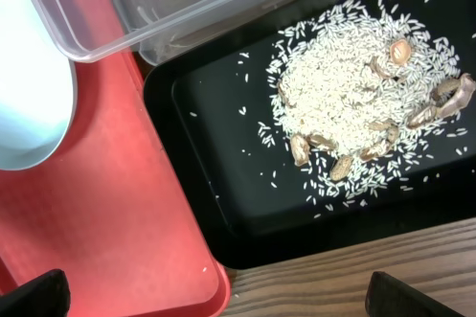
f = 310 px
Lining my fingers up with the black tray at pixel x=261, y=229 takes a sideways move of 1.6 inches to the right.
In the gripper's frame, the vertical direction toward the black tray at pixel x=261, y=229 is down.
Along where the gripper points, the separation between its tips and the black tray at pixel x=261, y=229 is 7.0 inches.
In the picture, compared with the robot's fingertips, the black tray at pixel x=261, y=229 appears higher.
